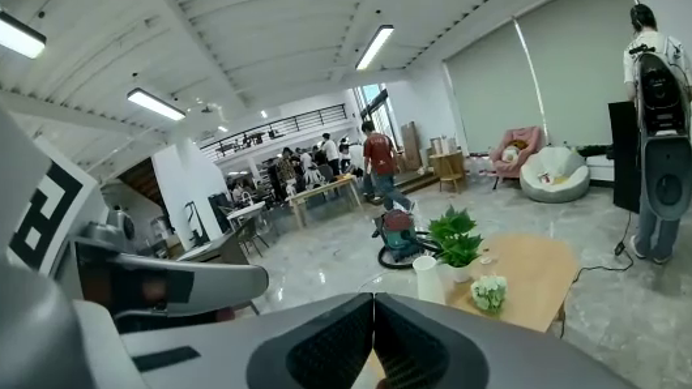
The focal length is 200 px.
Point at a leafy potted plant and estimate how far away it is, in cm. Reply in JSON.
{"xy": [451, 231], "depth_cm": 74.1}
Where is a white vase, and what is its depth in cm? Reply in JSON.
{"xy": [431, 291], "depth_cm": 62.6}
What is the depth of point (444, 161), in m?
3.353
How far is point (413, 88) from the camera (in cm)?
453.0
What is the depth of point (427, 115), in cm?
444.3
